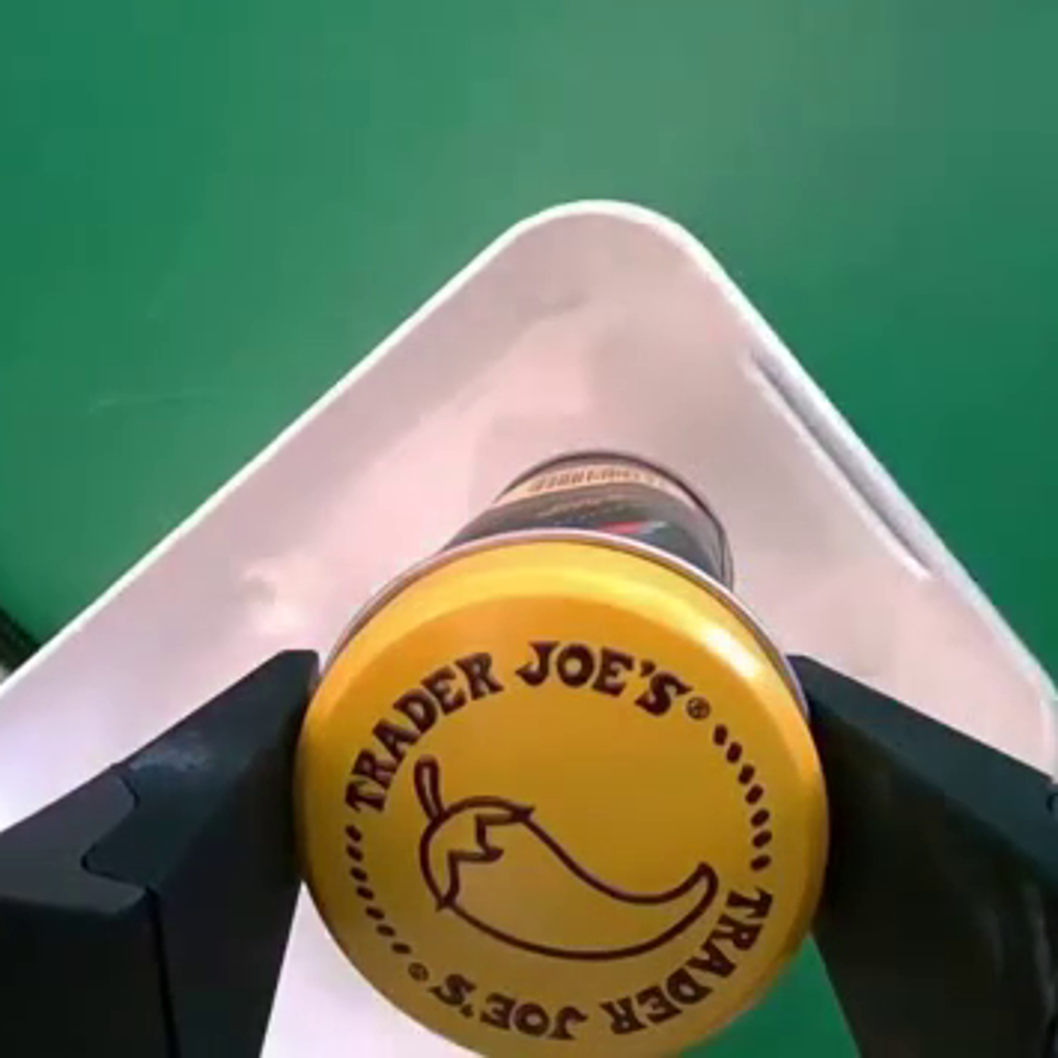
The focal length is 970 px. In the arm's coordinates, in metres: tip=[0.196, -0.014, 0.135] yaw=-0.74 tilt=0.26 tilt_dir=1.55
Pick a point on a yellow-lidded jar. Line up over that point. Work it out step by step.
Yellow-lidded jar: pixel (561, 785)
Where the gripper would land: (518, 700)
Gap right in the image ≈ 0.006 m
Gap up in the image ≈ 0.002 m
Image right, in the arm's axes = (cos(yaw), sin(yaw)) = (cos(-0.74), sin(-0.74)) = (0.738, -0.674)
Image up, in the arm's axes = (-sin(yaw), cos(yaw)) = (0.674, 0.738)
Move = gap right × image right + gap up × image up = 0.006 × (0.738, -0.674) + 0.002 × (0.674, 0.738) = (0.006, -0.003) m
Target = tip + move = (0.196, -0.014) + (0.006, -0.003) = (0.202, -0.017) m
Distance to move = √(0.006² + (-0.003)²) = 0.007 m
Lined up before moving (within 0.02 m)? 0.007 < 0.02, so yes
